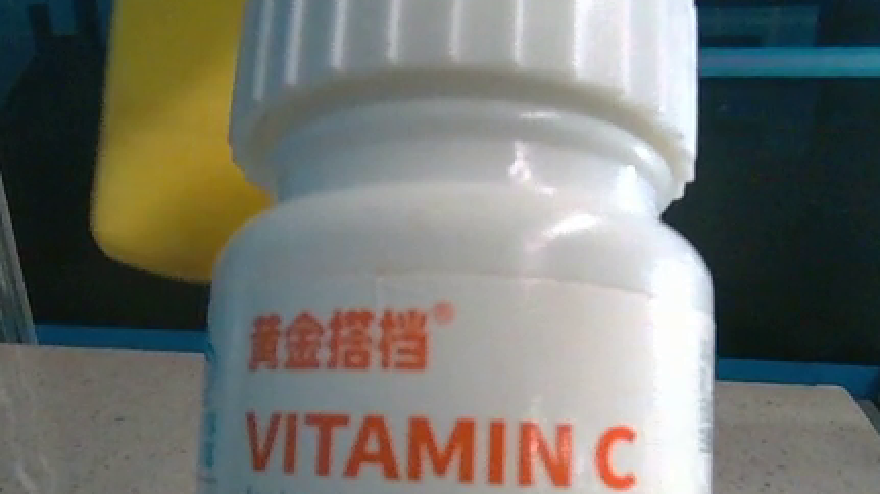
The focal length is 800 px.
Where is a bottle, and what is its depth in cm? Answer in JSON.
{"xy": [454, 484], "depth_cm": 4.8}
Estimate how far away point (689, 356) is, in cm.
5.7
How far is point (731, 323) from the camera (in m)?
0.601
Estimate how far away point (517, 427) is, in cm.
4.9
